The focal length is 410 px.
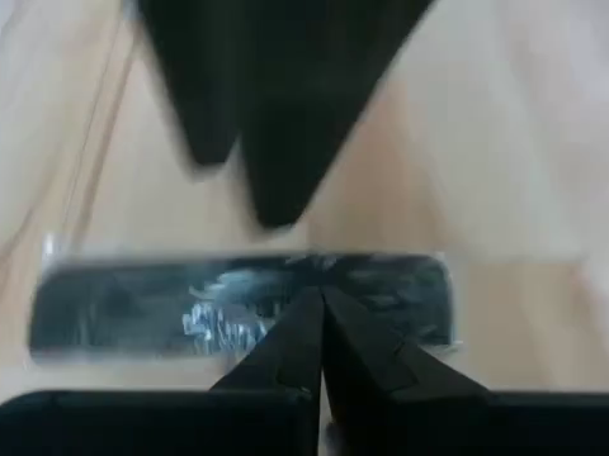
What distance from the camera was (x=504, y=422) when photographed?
1.37 inches

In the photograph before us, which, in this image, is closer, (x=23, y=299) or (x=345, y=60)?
(x=345, y=60)

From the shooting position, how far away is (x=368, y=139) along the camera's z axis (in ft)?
0.49

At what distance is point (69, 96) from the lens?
0.17 m

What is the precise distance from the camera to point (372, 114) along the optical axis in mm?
155

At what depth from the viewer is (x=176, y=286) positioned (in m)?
0.12

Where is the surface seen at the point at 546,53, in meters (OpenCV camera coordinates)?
(0.094, -0.068, 0.162)

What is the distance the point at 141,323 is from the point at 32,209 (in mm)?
68

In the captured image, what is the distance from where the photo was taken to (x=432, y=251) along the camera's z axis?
12.8cm

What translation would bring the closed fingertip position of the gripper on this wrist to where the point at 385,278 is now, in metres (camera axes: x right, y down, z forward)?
(0.018, -0.005, 0.011)

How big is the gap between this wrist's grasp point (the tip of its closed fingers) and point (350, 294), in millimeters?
12

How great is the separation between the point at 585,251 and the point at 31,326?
17.1 cm

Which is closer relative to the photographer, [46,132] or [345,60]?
[345,60]

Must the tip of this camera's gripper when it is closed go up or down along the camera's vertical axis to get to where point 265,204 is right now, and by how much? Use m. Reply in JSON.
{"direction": "up", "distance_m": 0.025}

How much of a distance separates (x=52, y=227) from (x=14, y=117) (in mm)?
64

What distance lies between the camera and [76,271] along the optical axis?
0.420 ft

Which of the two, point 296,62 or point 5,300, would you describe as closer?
point 296,62

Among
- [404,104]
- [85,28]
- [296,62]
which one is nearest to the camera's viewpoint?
[296,62]

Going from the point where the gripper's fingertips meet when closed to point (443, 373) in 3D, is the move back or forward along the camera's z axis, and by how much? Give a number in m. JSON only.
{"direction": "back", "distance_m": 0.047}

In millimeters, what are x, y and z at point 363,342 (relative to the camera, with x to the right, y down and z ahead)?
(10, 20, 73)

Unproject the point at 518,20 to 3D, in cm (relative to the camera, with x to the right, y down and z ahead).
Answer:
(8.8, -8.5, 17.2)

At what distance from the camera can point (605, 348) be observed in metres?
0.11

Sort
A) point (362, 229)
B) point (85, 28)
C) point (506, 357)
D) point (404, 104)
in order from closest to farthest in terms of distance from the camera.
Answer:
point (506, 357), point (362, 229), point (404, 104), point (85, 28)

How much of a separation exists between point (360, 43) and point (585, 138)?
0.365ft

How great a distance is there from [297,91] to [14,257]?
123 millimetres

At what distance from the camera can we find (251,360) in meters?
0.07

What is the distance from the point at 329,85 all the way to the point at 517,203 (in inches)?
3.45
